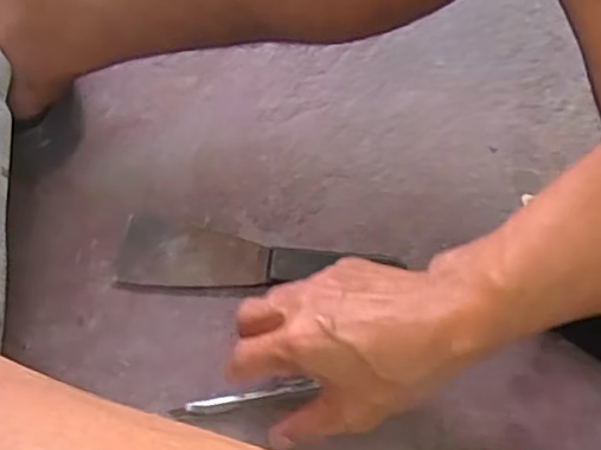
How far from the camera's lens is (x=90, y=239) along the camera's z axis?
0.495 m

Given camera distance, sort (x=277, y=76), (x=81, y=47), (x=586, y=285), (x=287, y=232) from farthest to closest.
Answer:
(x=277, y=76)
(x=287, y=232)
(x=81, y=47)
(x=586, y=285)

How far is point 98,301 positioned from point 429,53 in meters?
0.321

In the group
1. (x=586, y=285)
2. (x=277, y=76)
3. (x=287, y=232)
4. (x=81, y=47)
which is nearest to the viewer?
(x=586, y=285)

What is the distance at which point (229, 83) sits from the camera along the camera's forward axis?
554 mm

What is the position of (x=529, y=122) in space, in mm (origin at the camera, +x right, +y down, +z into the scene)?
(178, -80, 550)

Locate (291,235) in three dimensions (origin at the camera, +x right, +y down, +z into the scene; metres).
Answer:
(-0.007, 0.007, 0.503)

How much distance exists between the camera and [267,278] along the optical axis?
481mm

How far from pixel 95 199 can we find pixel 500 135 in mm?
309

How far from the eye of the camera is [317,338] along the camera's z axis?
37.0 cm

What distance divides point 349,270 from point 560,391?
17.5 centimetres

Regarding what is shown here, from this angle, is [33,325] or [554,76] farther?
[554,76]

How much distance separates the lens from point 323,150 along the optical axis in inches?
20.89

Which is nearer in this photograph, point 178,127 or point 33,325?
point 33,325

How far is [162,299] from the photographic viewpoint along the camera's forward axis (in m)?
0.480

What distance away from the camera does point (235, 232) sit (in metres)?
0.499

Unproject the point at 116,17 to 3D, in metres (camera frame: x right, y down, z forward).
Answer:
(-0.115, -0.130, 0.440)

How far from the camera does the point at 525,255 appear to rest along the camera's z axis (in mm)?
338

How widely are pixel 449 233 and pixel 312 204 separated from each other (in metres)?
0.101

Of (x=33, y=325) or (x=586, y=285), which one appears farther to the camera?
(x=33, y=325)

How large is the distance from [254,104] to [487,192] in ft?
0.623

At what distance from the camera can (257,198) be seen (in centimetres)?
51.2

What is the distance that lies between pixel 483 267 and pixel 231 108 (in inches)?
10.46
